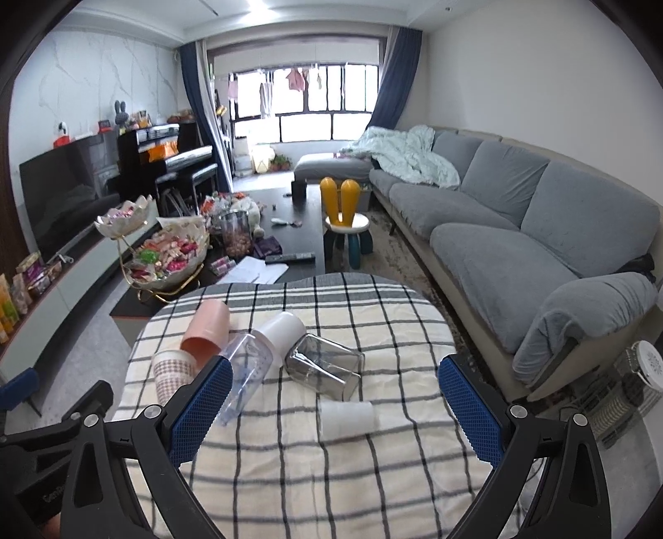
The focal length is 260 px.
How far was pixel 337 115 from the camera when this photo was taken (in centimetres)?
376.7

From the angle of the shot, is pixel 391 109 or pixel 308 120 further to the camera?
pixel 308 120

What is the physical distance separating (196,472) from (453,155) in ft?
7.893

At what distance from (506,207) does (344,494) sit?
1592 mm

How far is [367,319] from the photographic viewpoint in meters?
0.452

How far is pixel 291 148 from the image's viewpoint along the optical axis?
13.408 feet

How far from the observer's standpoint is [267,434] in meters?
0.279

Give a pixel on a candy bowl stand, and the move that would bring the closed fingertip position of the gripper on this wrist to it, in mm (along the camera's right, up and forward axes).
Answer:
(166, 257), offset (-503, 119, 508)

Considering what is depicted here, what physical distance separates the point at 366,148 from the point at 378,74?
7.829 ft

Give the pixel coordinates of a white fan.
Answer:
(647,373)

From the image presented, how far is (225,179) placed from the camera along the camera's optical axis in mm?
2867

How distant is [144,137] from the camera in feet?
5.190

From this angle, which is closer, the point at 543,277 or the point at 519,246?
the point at 543,277

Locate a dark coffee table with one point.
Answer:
(290,216)

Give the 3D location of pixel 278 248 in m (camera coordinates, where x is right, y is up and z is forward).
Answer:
(-0.188, 0.124, 0.834)

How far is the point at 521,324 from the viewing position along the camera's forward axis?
0.557 metres

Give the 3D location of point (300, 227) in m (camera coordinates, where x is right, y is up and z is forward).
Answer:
(-0.141, 0.237, 1.022)

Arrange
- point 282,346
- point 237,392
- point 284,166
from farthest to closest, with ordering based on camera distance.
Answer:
point 284,166 → point 282,346 → point 237,392

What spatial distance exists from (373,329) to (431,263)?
884mm

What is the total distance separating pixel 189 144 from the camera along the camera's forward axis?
2.584m

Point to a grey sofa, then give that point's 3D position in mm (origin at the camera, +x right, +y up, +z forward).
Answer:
(518, 232), at (941, 270, 1044)
